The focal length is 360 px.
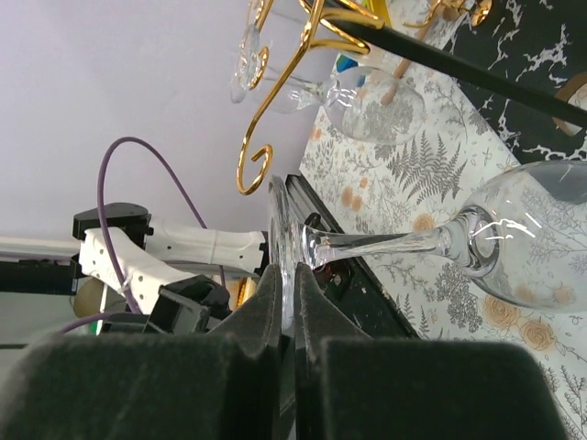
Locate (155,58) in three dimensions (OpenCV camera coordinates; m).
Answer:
(-0.283, -0.339, 0.731)

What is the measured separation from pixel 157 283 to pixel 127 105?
511 millimetres

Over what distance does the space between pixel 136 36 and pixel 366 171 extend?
523 millimetres

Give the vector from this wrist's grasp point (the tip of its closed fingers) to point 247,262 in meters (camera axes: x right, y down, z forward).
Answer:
(-0.080, 0.048, 0.480)

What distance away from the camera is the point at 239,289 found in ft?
3.819

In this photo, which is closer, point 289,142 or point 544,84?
point 544,84

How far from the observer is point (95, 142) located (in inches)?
30.86

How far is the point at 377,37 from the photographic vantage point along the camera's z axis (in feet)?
0.665

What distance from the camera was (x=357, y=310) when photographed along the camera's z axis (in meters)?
0.608

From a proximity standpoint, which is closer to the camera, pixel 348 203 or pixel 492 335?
pixel 492 335

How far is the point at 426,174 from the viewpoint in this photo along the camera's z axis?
1.615 ft

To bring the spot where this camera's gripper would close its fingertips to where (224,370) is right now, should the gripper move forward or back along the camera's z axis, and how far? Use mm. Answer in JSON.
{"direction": "back", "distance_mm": 116}

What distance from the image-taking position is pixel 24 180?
30.91 inches

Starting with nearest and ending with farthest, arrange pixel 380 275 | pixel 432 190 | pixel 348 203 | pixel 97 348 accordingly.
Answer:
pixel 97 348
pixel 432 190
pixel 380 275
pixel 348 203

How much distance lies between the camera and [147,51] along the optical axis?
0.721 metres

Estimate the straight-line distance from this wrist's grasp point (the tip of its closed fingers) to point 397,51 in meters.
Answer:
0.148

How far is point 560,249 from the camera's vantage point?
0.512ft

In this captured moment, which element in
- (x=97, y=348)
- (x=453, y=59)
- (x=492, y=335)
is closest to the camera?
(x=97, y=348)

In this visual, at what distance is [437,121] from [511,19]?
0.139 meters

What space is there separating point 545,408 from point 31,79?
897 millimetres

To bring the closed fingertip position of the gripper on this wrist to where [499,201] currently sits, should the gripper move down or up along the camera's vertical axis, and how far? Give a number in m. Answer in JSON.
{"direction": "up", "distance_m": 0.030}

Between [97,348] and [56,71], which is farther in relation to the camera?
[56,71]

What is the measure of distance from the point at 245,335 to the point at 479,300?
1.269ft

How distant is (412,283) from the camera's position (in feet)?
1.617

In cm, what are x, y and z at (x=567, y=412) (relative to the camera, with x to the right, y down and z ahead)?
(23.2, 16.0, 30.3)

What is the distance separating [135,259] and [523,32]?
0.510 meters

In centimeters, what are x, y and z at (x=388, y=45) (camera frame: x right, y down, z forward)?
(5.5, -10.3, 20.7)
